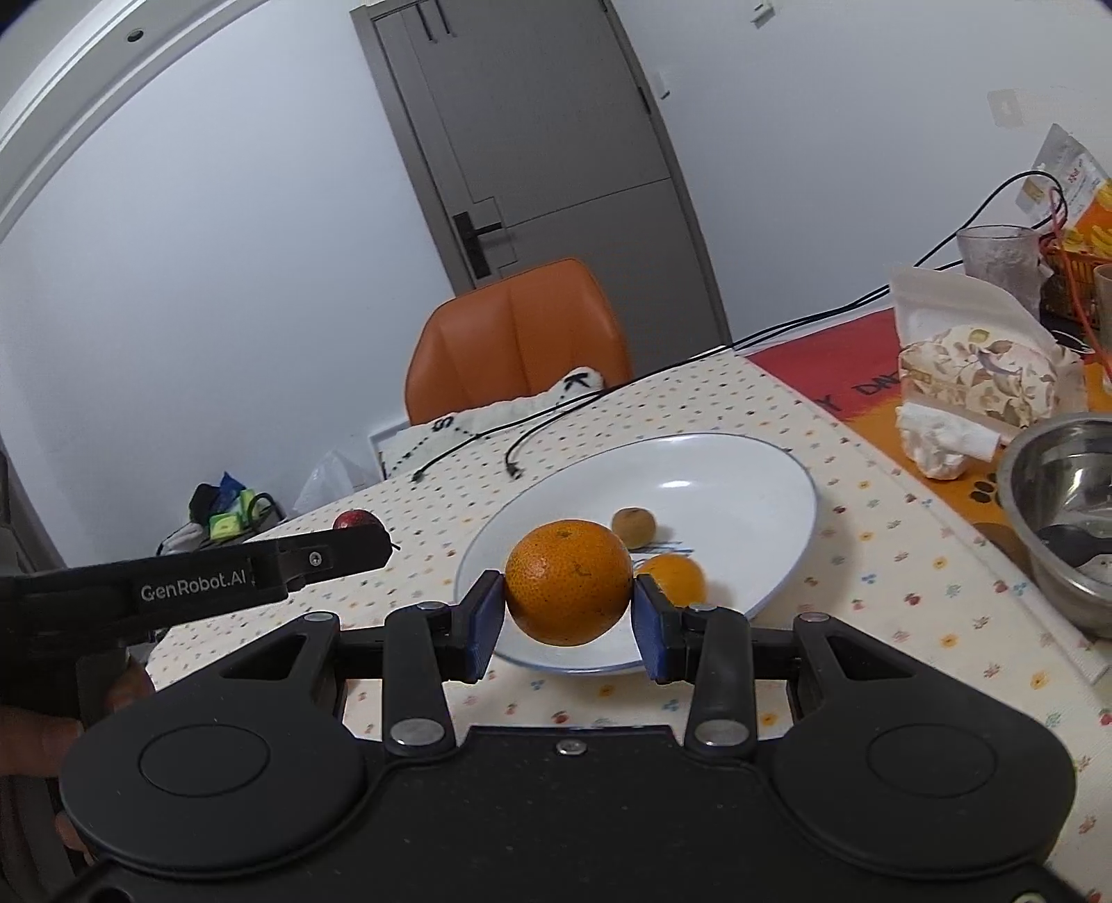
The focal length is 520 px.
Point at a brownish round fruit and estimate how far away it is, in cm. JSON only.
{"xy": [569, 575], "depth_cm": 13.2}
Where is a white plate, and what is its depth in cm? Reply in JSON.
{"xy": [735, 503], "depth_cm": 30.8}
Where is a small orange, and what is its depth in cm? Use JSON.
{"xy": [677, 575], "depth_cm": 23.2}
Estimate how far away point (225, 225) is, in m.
1.458
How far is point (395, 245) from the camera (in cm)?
160.1
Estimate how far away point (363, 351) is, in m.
1.717
